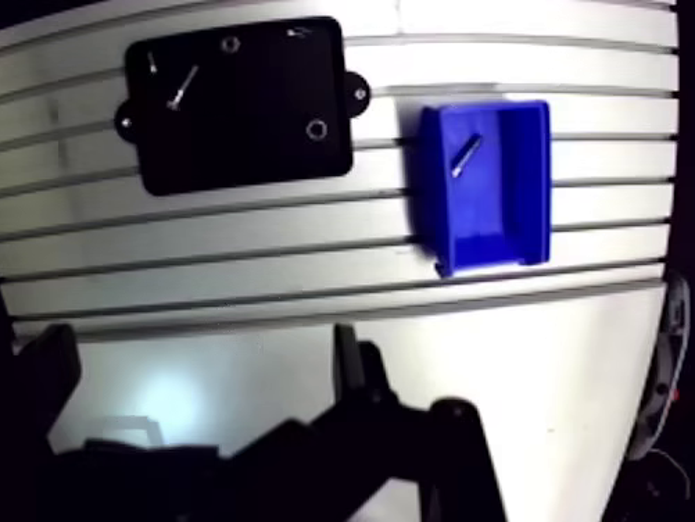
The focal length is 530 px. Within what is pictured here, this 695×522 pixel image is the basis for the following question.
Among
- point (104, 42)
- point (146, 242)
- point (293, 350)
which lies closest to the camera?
point (104, 42)

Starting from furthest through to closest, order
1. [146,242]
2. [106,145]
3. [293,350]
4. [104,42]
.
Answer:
[293,350] → [146,242] → [106,145] → [104,42]

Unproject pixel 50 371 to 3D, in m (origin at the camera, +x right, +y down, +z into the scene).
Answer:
(-0.088, 0.033, 0.139)

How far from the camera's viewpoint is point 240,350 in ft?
1.83

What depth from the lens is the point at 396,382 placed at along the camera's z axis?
23.11 inches

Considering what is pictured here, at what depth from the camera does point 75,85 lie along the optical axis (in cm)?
45.2

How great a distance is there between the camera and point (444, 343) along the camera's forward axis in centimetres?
57.5

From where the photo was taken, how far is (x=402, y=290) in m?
0.56

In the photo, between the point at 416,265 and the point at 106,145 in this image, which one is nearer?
the point at 106,145

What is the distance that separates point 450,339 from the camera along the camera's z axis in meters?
0.57

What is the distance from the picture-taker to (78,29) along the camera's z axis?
1.434 ft

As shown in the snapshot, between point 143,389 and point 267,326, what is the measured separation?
167 mm

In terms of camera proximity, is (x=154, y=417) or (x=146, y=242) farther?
(x=154, y=417)

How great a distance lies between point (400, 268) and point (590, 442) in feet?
1.28

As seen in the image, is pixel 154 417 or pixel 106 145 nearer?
pixel 106 145

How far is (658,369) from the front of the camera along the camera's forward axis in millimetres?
617

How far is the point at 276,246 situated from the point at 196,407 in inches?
8.48

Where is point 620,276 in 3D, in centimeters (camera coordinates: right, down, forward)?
(32.9, 1.7, 57.7)

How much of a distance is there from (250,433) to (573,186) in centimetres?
46.2

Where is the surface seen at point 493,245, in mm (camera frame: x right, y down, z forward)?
(149, -17, 531)

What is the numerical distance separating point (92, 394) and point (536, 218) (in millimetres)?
524

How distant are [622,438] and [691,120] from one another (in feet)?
4.32

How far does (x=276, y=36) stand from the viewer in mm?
453
